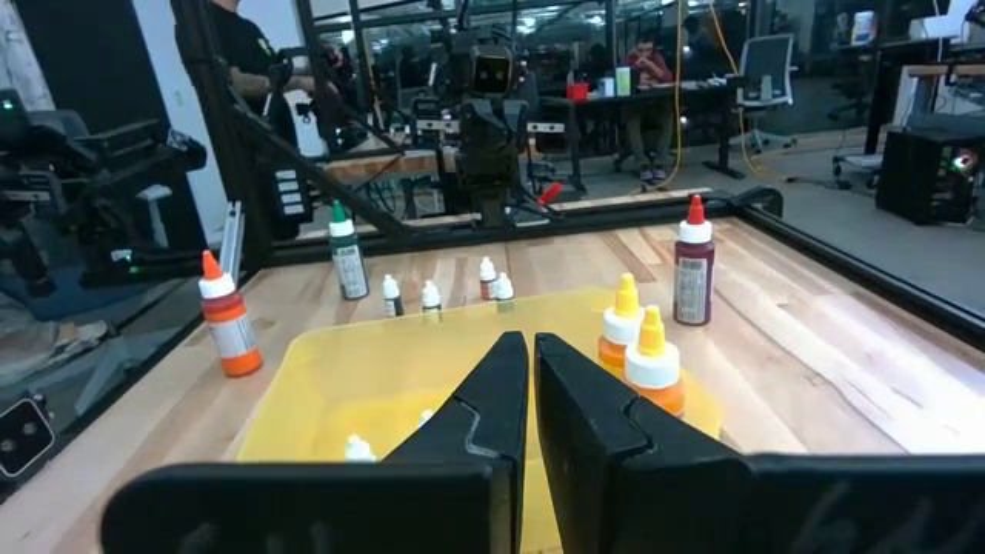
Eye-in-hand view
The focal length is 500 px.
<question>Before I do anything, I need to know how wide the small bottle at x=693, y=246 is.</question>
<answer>~33 mm</answer>
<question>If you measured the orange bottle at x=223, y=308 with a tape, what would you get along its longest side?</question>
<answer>~119 mm</answer>
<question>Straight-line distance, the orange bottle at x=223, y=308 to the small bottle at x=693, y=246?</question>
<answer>~421 mm</answer>
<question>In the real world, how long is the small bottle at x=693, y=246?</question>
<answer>~118 mm</answer>
